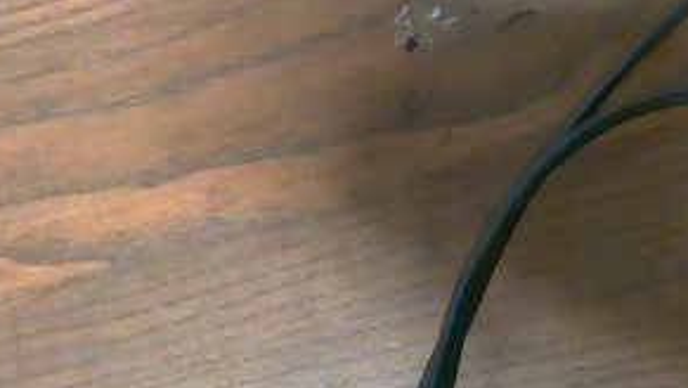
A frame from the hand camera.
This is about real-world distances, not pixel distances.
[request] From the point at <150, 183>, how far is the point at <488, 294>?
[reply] 3.9 inches
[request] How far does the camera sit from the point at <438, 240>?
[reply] 7.9 inches
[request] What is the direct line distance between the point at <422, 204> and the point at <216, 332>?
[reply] 2.6 inches
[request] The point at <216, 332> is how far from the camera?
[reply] 8.2 inches
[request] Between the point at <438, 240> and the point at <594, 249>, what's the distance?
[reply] 1.5 inches
